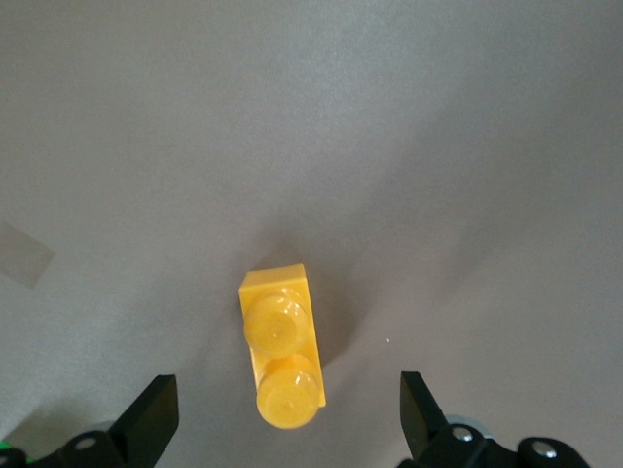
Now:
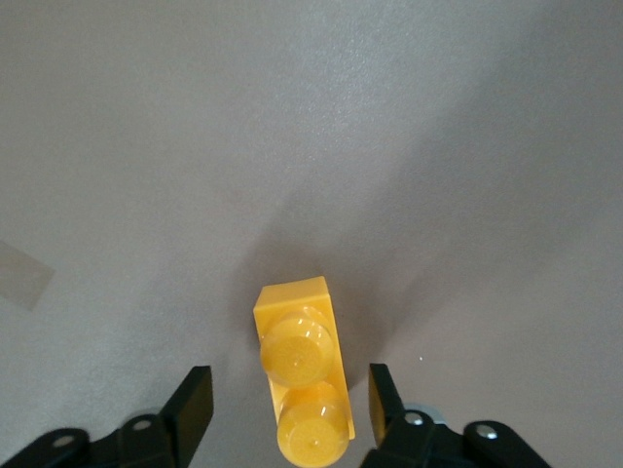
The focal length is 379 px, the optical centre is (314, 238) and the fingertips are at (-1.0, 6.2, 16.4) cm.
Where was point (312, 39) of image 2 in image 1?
[299, 49]
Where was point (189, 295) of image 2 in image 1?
[180, 278]
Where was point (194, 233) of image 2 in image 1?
[186, 221]
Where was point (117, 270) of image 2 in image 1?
[114, 253]
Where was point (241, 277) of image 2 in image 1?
[228, 263]
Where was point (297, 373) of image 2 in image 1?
[276, 344]
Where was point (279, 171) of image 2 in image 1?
[265, 167]
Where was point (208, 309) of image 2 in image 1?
[197, 291]
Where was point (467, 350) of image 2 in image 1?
[431, 334]
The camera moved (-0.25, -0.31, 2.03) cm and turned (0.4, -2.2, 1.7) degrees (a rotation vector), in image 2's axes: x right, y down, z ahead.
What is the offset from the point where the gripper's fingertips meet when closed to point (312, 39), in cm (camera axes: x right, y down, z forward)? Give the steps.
Match in image 1: (299, 49)
Lens distortion: small
With the camera's turn undone = (299, 49) rotated by (-0.4, 2.2, -1.7) degrees = (308, 53)
Disparity in y = 53 − 39 = 14 px
Pixels from centre = 53 − 238 = -185 px
Depth = (focal length × move down − pixels from centre × move ahead) / disparity = (379 × (-0.31) − (-185) × 2.03) / 14 = (-117.49 − (-375.55)) / 14 = 258.06 / 14 = 18.4 cm
Right of the camera = (x − centre x) × depth / focal length = (312 − 314) × 18.4 / 379 = -0.1 cm
Down from the camera = (y − centre y) × depth / focal length = (39 − 238) × 18.4 / 379 = -9.7 cm
From the fingertips = (right, down, depth) − fingertips = (-0.1, -9.7, 18.4) − (-1.0, 6.2, 16.4) = (0.9, -15.9, 2.0) cm
Between the fingers? no
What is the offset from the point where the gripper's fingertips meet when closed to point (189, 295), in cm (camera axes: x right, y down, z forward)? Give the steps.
Match in image 1: (180, 278)
Lens distortion: small
With the camera's turn undone = (180, 278) rotated by (-0.4, 2.2, -1.7) degrees = (197, 284)
Disparity in y = 284 − 295 = -11 px
Pixels from centre = 284 − 238 = 46 px
Depth = (focal length × move down − pixels from centre × move ahead) / disparity = (379 × (-0.31) − 46 × 2.03) / (-11) = (-117.49 − 93.38) / (-11) = -210.87 / (-11) = 19.2 cm
Right of the camera = (x − centre x) × depth / focal length = (189 − 314) × 19.2 / 379 = -6.3 cm
Down from the camera = (y − centre y) × depth / focal length = (295 − 238) × 19.2 / 379 = 2.9 cm
From the fingertips = (right, down, depth) − fingertips = (-6.3, 2.9, 19.2) − (-1.0, 6.2, 16.4) = (-5.3, -3.3, 2.8) cm
Between the fingers? no
